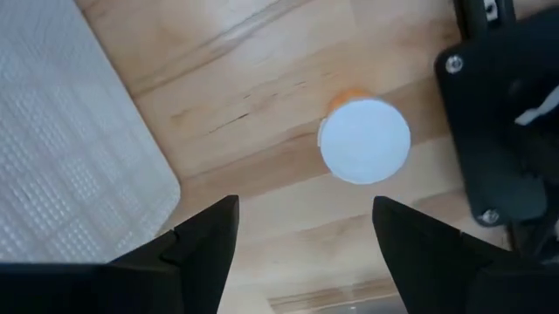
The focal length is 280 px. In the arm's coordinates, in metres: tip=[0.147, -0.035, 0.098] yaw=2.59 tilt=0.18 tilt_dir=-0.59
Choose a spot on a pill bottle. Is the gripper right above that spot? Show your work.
Pill bottle: pixel (365, 139)
Where the gripper would land: (316, 161)
Gap right in the image ≈ 0.024 m
Gap up in the image ≈ 0.014 m
Image right, in the arm's axes = (cos(yaw), sin(yaw)) = (cos(2.59), sin(2.59)) = (-0.852, 0.524)
Image up, in the arm's axes = (-sin(yaw), cos(yaw)) = (-0.524, -0.852)
Move = gap right · image right + gap up · image up = 0.024 · (-0.852, 0.524) + 0.014 · (-0.524, -0.852) = (-0.028, 0.001) m
New position = tip + move = (0.147, -0.035) + (-0.028, 0.001) = (0.119, -0.034) m
Length of the move = √((-0.028)² + 0.001²) = 0.028 m
Lined up (within 0.02 m)? 0.028 ≥ 0.02, so no
